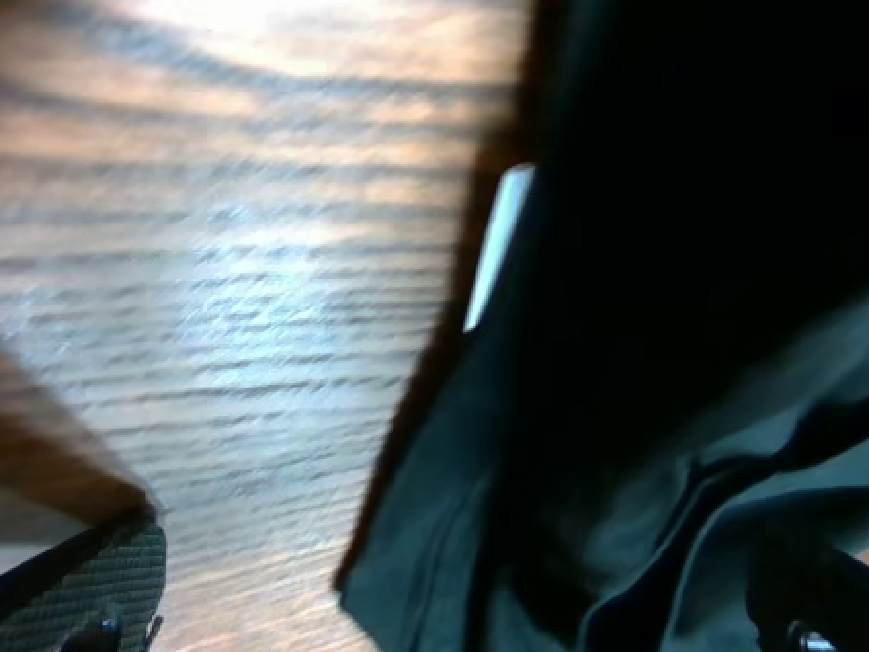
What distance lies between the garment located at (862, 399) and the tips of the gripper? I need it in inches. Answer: 4.2 inches, roughly.
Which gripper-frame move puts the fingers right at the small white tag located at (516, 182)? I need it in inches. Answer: 0.3 inches right, 2.0 inches up and 0.7 inches forward, gripper frame.
